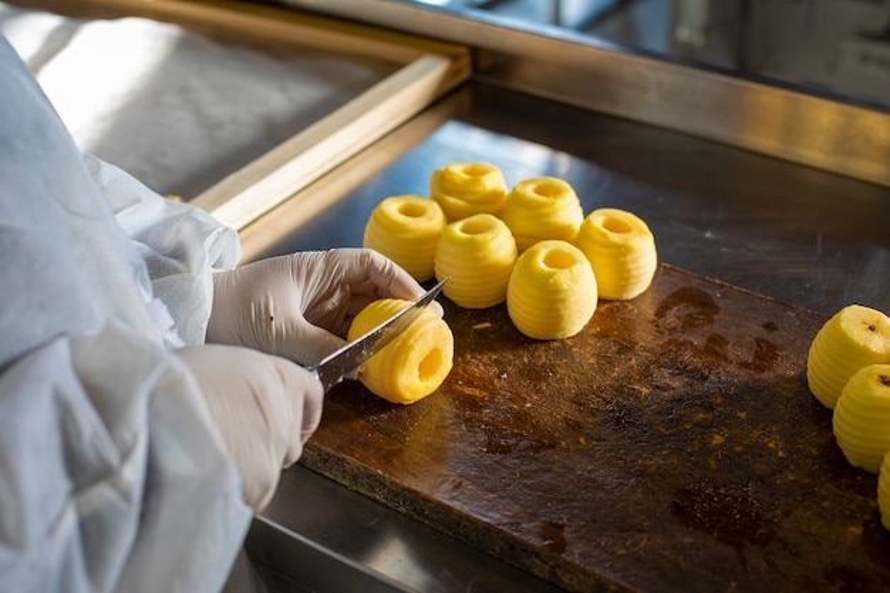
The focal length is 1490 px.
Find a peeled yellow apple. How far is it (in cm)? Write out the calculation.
Position in the image: (405, 353)
Edge pixels: (371, 303), (431, 393)
Apparent span = √((431 - 371)² + (393 - 303)²) = 108 px
Physical span ≈ 7.6 cm
Depth = focal length · physical span / apparent span = 1490 · 7.6 / 108 = 104.9 cm
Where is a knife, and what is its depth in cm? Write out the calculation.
Position in the image: (370, 342)
Edge pixels: (319, 380), (447, 280)
Apparent span = √((447 - 319)² + (380 - 280)²) = 162 px
Physical span ≈ 10.9 cm
Depth = focal length · physical span / apparent span = 1490 · 10.9 / 162 = 100.3 cm
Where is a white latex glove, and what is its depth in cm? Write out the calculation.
Position in the image: (303, 300)
Edge pixels: (209, 323), (411, 278)
Apparent span = √((411 - 209)² + (323 - 278)²) = 207 px
Physical span ≈ 14.9 cm
Depth = focal length · physical span / apparent span = 1490 · 14.9 / 207 = 107.3 cm
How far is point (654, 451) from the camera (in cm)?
102.1
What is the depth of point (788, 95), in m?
1.345
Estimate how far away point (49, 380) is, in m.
0.794
